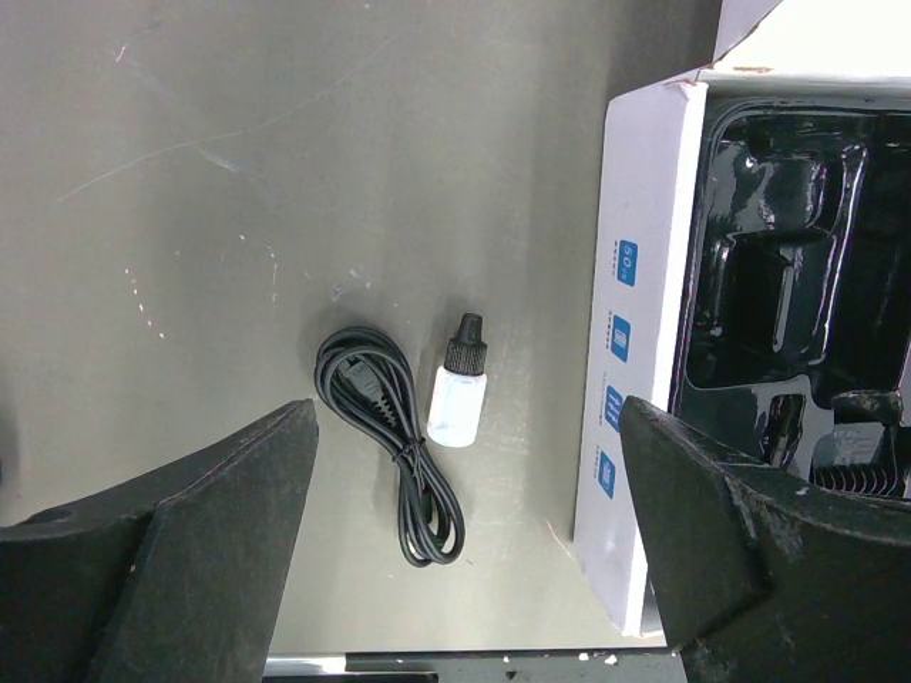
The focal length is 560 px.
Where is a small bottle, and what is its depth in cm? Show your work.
Pixel: (460, 384)
Endpoints: (450, 445), (472, 313)
Apparent size = √((472 - 450)² + (445 - 313)²) = 134 px
Actual size ≈ 5.5 cm
Distance from the camera = focal length × actual size / apparent size = 560 × 5.5 / 134 = 23.0 cm
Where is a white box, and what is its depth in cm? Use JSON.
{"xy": [807, 46], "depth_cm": 15.7}
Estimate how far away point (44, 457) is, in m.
0.21
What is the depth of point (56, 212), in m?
0.19
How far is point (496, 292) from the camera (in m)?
0.23
